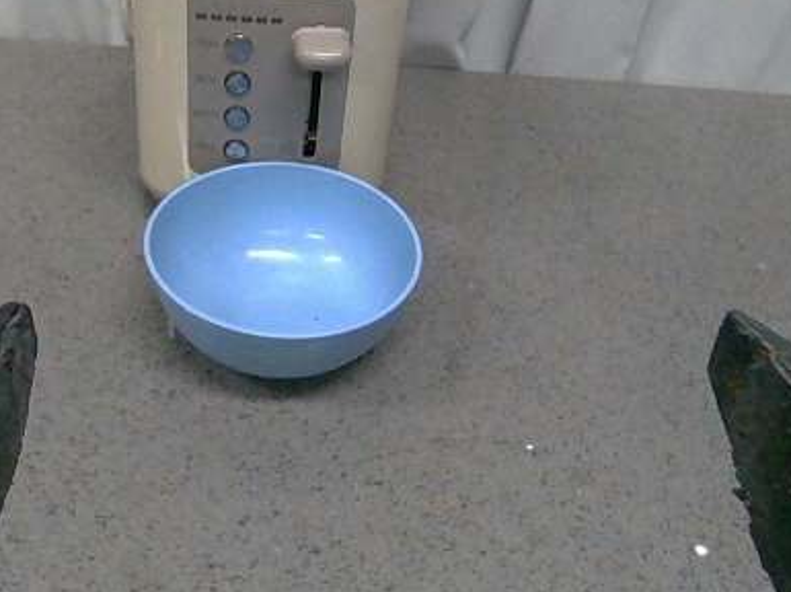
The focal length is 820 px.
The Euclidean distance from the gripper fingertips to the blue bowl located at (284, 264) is 363 mm.
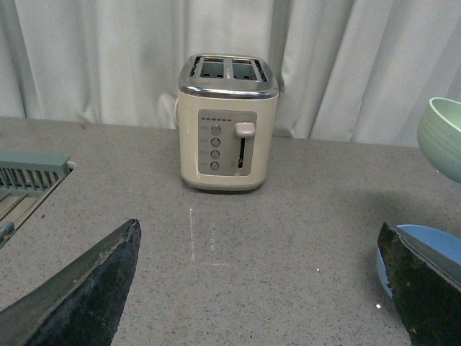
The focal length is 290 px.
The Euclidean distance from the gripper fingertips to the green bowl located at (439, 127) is 319 mm.
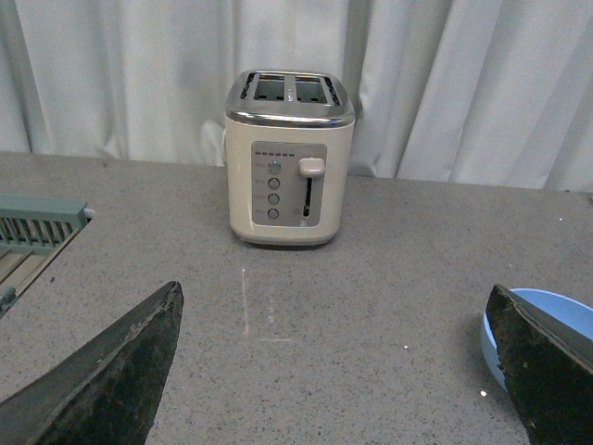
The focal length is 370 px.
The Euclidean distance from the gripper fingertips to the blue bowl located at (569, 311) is 384 mm.
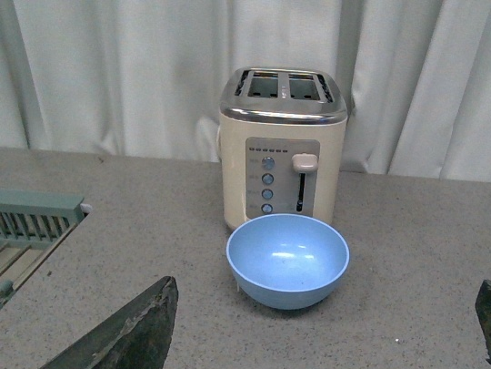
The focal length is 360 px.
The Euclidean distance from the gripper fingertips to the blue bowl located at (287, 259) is 363 mm.
